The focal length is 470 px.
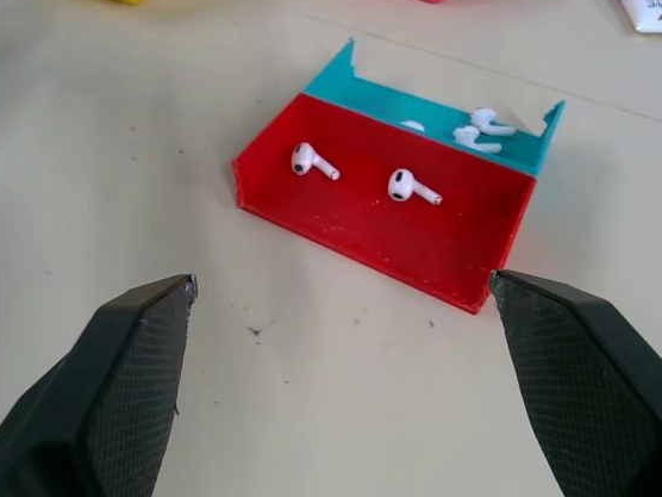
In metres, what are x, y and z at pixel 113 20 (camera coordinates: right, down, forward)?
(-0.193, -0.203, 0.413)

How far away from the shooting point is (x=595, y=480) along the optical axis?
0.067m

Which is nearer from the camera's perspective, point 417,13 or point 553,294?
point 553,294

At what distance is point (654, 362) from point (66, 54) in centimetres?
44.6

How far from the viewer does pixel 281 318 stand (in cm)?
24.5

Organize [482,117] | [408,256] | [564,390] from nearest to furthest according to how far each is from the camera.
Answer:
[564,390], [408,256], [482,117]

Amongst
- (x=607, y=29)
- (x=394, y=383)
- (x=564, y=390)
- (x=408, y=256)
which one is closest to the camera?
(x=564, y=390)

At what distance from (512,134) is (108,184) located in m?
0.266

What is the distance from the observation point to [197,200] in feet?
0.949

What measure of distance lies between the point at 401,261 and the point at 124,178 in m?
0.183

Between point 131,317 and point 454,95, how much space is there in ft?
1.102

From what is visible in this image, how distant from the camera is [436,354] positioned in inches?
9.21

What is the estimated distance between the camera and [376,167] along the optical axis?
30.3cm

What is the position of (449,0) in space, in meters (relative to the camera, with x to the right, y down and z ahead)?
(0.112, -0.234, 0.445)

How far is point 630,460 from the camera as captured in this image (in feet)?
0.200

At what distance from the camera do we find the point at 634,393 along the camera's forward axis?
6.1 cm

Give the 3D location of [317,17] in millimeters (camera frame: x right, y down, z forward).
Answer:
(-13, -209, 424)

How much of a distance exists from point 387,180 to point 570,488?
0.238 metres

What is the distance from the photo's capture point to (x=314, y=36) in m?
0.406

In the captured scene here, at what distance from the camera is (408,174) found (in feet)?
0.932

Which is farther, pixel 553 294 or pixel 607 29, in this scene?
pixel 607 29

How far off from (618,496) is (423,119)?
0.303m

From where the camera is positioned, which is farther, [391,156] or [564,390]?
[391,156]
